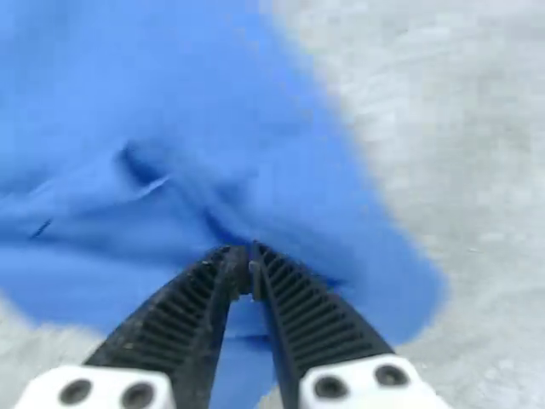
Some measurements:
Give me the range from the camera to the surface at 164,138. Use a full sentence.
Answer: The surface at 164,138 sits 14.4 cm from the camera.
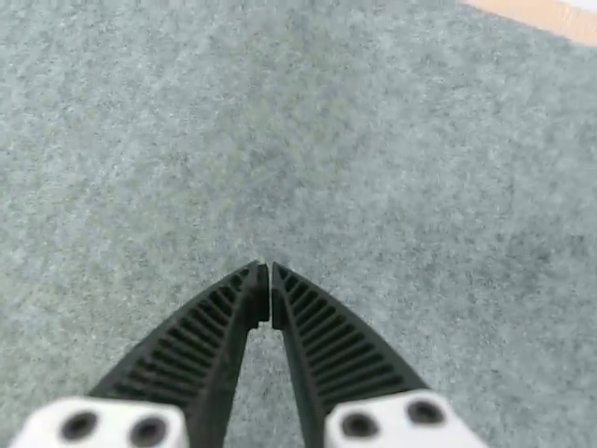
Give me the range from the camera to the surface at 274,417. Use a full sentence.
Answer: The surface at 274,417 sits 18.1 cm from the camera.
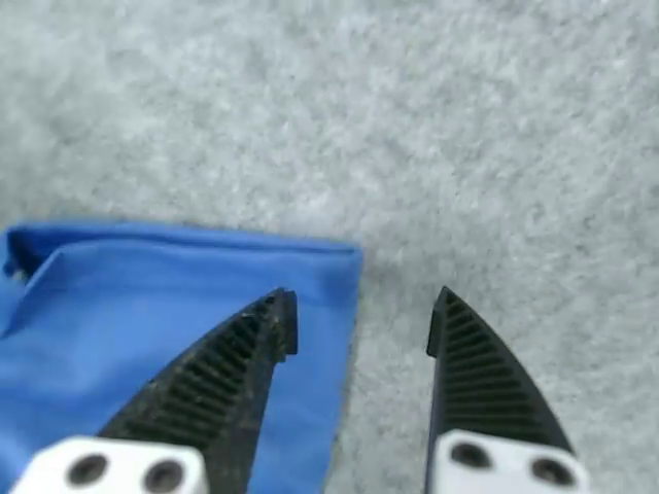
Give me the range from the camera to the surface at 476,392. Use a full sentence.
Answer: The surface at 476,392 sits 9.2 cm from the camera.
